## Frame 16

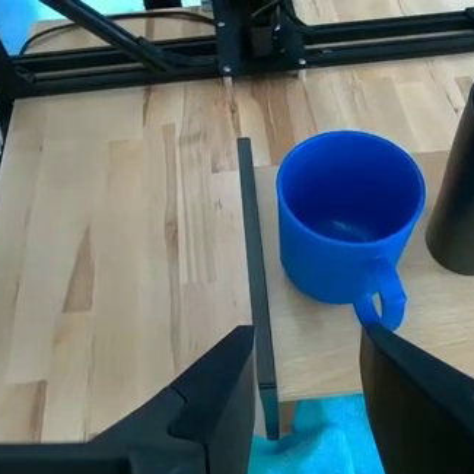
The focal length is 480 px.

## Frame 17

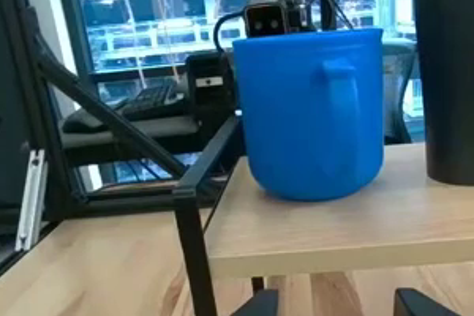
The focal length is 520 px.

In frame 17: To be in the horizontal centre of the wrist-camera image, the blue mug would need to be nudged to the left.
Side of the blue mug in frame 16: right.
